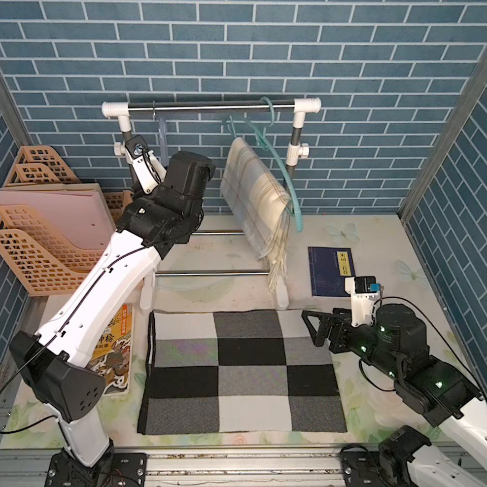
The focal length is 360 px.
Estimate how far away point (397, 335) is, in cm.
55.0
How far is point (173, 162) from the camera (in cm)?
53.1
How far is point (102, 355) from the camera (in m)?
0.903
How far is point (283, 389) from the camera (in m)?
0.858
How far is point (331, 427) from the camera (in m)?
0.804
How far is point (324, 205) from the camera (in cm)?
125.2
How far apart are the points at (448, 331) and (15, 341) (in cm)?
102.5
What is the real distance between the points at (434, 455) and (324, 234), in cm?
69.3
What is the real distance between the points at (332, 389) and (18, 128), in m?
1.054
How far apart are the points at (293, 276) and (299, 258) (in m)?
0.068
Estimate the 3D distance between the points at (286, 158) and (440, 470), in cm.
65.0
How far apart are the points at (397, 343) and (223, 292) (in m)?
0.545
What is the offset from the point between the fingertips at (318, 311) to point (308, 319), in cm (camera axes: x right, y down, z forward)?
-2.9, 1.1, -3.3
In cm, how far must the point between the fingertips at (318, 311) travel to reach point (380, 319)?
19.7
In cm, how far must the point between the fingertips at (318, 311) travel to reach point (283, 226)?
21.1
